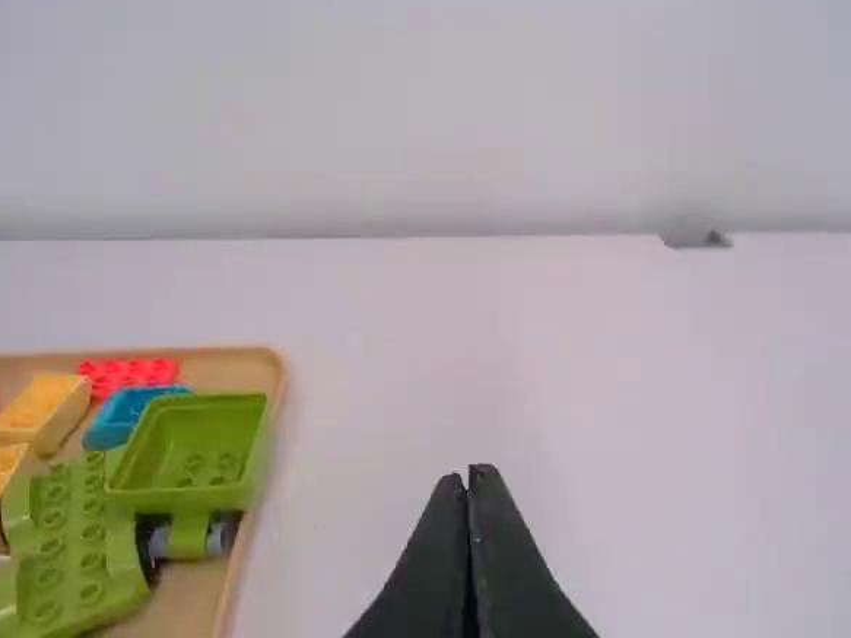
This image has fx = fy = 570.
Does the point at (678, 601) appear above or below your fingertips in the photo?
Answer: Below.
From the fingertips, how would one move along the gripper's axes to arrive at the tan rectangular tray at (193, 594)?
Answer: Left 127mm; down 168mm; forward 103mm.
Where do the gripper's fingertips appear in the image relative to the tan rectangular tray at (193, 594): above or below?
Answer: Above.
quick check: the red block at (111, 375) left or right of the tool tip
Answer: Left.
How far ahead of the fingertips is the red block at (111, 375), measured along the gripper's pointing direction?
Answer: Approx. 240mm.
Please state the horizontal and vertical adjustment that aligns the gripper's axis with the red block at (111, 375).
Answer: Left 235mm; down 140mm.
